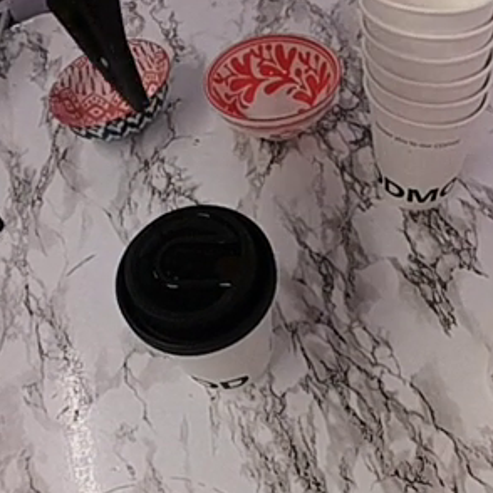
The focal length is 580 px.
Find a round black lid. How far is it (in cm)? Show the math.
Location: (197, 275)
Edge pixels: (140, 337), (254, 223)
Apparent size = sqrt((254 - 140)^2 + (337 - 223)^2) = 161 px
Actual size: about 8.7 cm
Distance from the camera = focal length * actual size / apparent size = 580 * 8.7 / 161 = 31.3 cm
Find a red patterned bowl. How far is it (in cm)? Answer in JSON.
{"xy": [84, 103], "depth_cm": 51.1}
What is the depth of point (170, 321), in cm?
28.0
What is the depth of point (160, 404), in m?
0.381
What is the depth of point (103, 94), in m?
0.521
